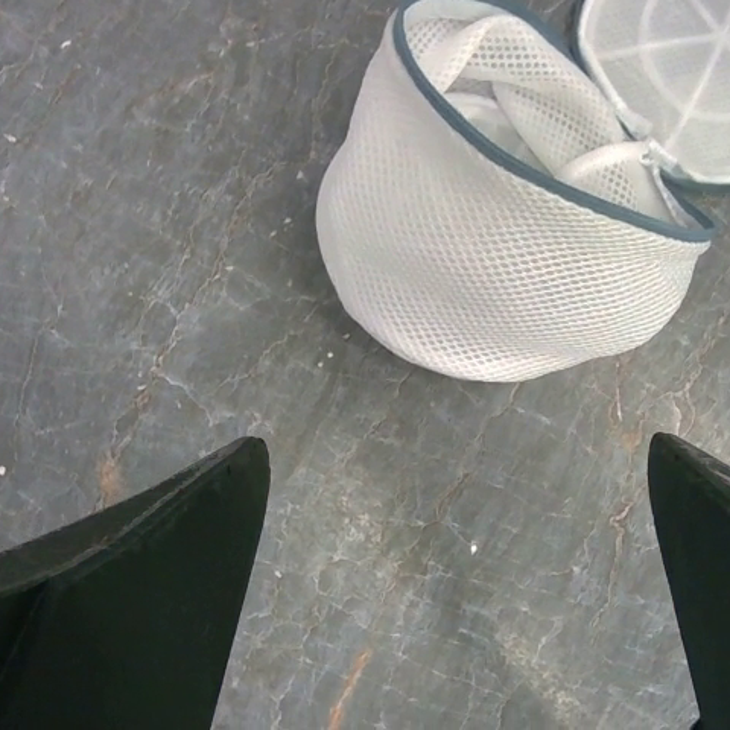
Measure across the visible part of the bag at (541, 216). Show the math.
True span ≈ 16.0 cm
Endpoints: (346, 139), (689, 276)
Apparent span = sqrt((689 - 346)^2 + (276 - 139)^2) = 369 px
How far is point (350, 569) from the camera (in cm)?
35.7
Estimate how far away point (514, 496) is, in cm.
36.5
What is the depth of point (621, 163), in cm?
32.5
